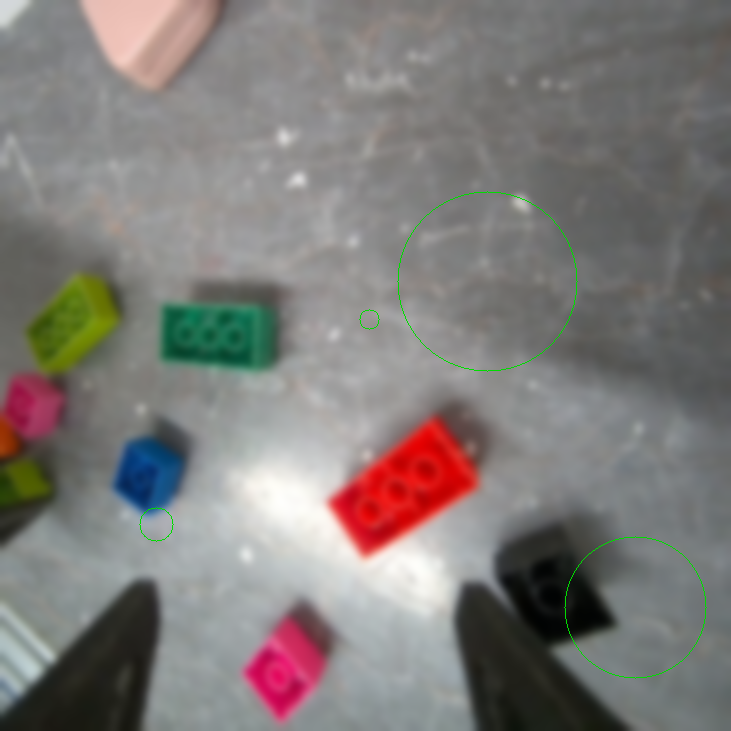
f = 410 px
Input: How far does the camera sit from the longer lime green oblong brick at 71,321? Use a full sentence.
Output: Relative to the camera, the longer lime green oblong brick at 71,321 sits at a depth of 0.268 metres.
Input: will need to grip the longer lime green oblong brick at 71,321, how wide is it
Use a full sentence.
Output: Measured across, the longer lime green oblong brick at 71,321 comes to 0.041 metres.
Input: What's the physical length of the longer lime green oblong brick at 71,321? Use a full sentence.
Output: The actual length of the longer lime green oblong brick at 71,321 is close to 0.072 metres.
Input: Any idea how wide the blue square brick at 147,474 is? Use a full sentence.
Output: To grasp the blue square brick at 147,474, the gripper must open about 0.041 metres.
